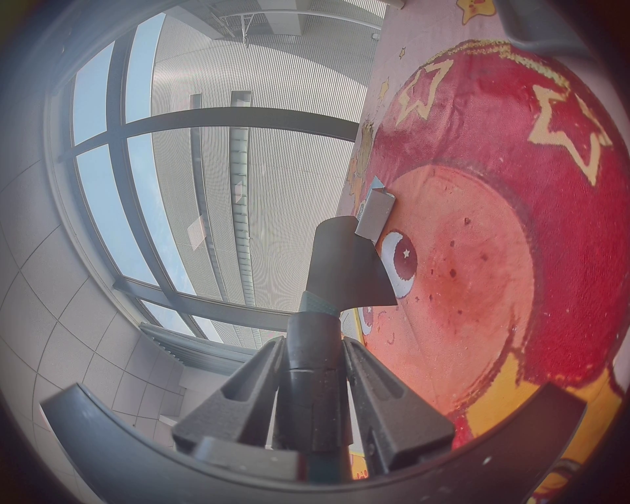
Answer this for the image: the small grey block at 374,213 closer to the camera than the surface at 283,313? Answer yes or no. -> yes
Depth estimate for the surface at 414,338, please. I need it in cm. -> 10.3 cm
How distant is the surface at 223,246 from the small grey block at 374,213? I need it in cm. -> 114.3 cm
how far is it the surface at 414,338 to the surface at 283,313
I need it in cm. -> 156.8 cm
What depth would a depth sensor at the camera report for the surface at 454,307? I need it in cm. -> 7.7 cm
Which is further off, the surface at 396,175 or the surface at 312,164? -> the surface at 312,164
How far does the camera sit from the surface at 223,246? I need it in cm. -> 108.5 cm
